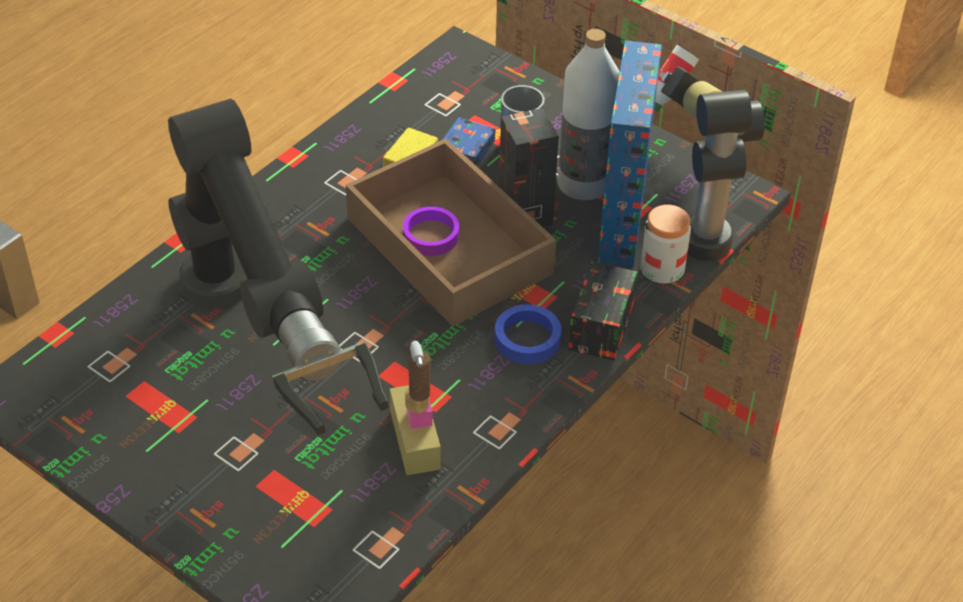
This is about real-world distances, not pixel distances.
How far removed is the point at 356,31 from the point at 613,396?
1456mm

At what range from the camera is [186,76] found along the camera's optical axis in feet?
14.266

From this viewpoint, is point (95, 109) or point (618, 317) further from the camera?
point (95, 109)

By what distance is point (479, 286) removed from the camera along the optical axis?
8.230ft

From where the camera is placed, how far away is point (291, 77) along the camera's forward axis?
435.1cm

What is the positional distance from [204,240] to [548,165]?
0.558 metres

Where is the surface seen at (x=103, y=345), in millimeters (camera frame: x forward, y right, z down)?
(2493, -580, 67)

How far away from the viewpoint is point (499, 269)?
2514 millimetres

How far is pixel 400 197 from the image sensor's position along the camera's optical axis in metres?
2.728

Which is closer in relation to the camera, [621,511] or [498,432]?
[498,432]

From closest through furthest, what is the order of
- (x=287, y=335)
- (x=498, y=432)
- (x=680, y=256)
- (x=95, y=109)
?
(x=287, y=335)
(x=498, y=432)
(x=680, y=256)
(x=95, y=109)

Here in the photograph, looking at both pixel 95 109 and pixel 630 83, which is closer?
pixel 630 83

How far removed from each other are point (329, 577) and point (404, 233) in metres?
0.654

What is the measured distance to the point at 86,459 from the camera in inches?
92.13

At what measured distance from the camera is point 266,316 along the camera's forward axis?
2233 mm

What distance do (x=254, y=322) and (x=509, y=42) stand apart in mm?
1150

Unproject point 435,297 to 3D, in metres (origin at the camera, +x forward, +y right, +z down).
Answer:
(2.536, -0.071, -0.005)

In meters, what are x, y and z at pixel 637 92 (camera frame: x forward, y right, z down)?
(2.471, 0.237, -0.317)

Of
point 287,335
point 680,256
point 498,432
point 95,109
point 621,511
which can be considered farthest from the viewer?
point 95,109

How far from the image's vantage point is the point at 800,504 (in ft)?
11.159

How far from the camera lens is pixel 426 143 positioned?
9.129ft

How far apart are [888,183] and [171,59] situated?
1.922 metres

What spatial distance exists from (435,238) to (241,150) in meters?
0.484
